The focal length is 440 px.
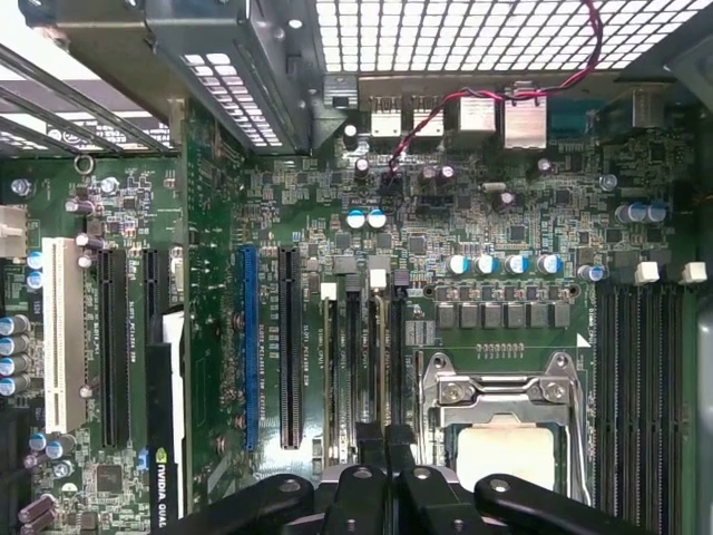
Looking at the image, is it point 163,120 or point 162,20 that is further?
point 163,120

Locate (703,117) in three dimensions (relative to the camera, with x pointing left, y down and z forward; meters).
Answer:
(-0.157, -0.071, 0.197)

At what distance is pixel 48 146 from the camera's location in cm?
18.8

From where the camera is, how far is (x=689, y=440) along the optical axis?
200 mm

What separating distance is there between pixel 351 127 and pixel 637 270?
13.7 centimetres

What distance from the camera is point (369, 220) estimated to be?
0.633 feet

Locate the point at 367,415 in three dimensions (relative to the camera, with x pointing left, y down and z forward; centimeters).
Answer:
(-0.6, 6.4, 19.9)

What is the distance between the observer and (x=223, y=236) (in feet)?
0.533

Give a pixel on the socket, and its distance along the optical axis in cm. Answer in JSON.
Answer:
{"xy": [506, 447], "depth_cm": 19.5}

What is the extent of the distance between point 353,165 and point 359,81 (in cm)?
4.1

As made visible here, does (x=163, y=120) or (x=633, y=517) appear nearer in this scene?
(x=163, y=120)

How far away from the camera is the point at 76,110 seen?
5.88 inches

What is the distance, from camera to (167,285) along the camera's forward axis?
0.658 feet

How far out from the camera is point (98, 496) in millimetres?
205

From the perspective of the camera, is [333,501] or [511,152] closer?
[333,501]

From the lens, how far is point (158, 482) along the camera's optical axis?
0.441 feet

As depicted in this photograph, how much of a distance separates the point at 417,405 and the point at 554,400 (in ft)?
0.200

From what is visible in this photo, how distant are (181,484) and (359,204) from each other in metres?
0.130
